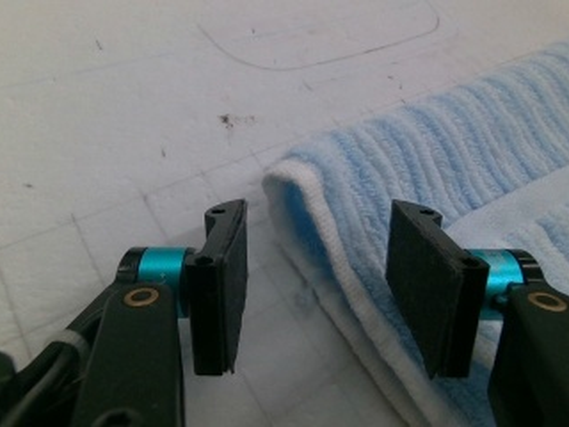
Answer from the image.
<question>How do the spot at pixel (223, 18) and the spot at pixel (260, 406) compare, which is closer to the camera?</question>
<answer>The spot at pixel (260, 406)</answer>
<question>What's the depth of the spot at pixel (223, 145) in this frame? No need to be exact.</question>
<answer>~0.13 metres</answer>
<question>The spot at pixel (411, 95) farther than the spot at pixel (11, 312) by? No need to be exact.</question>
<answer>~0.09 metres</answer>
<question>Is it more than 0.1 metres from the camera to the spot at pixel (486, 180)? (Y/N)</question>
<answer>Y</answer>
